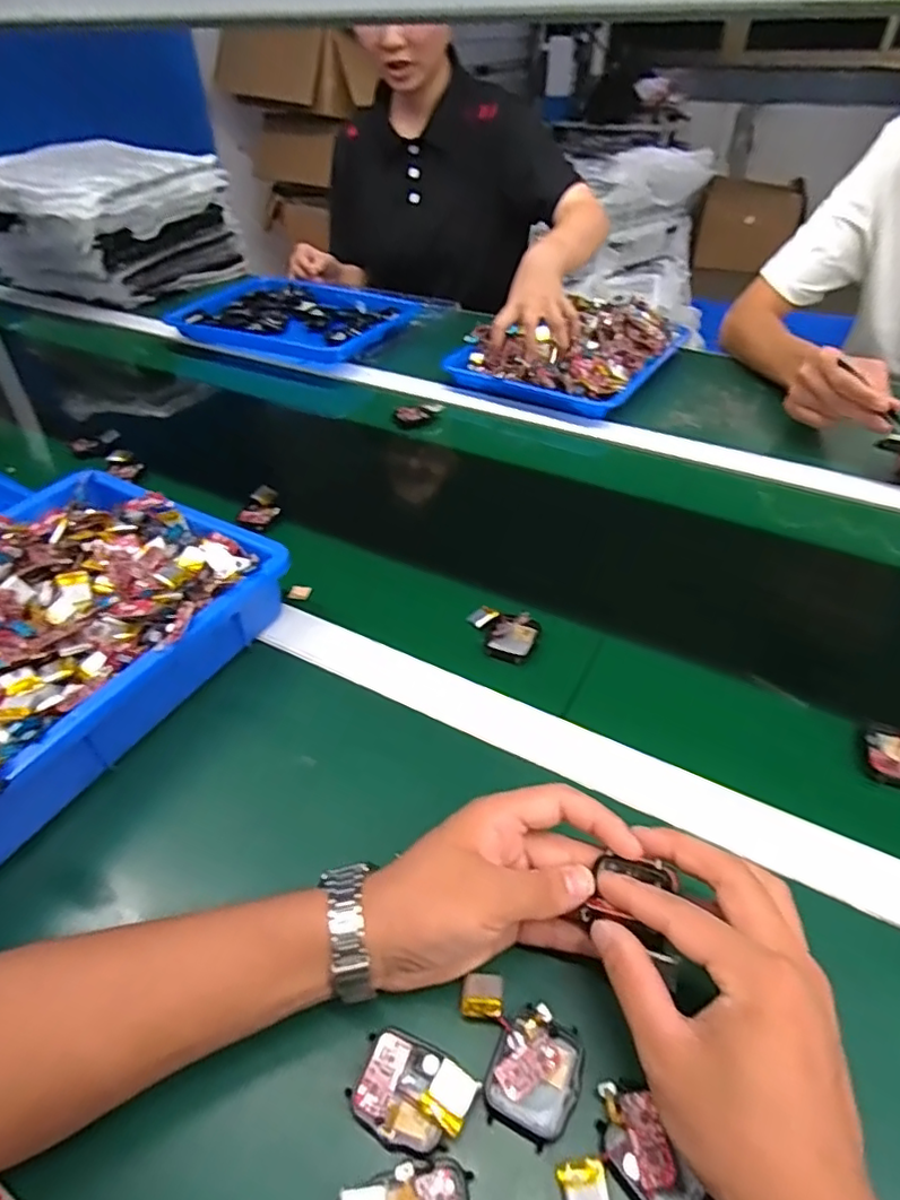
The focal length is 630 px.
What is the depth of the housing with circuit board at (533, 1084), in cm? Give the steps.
Edges: (546, 1005), (503, 1123)
Actual size: about 5.7 cm
Apparent size = sqrt((546 - 503)^2 + (1123 - 1005)^2) = 126 px
Depth = focal length * actual size / apparent size = 630 * 5.7 / 126 = 28.5 cm
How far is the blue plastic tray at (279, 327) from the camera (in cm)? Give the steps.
Edges: (165, 321), (422, 306)
Actual size: about 40.4 cm
Apparent size = sqrt((422 - 165)^2 + (321 - 306)^2) = 257 px
Depth = focal length * actual size / apparent size = 630 * 40.4 / 257 = 99.0 cm
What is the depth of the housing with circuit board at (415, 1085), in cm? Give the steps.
Edges: (359, 1075), (464, 1124)
Actual size: about 5.2 cm
Apparent size = sqrt((464 - 359)^2 + (1124 - 1075)^2) = 116 px
Depth = focal length * actual size / apparent size = 630 * 5.2 / 116 = 28.2 cm
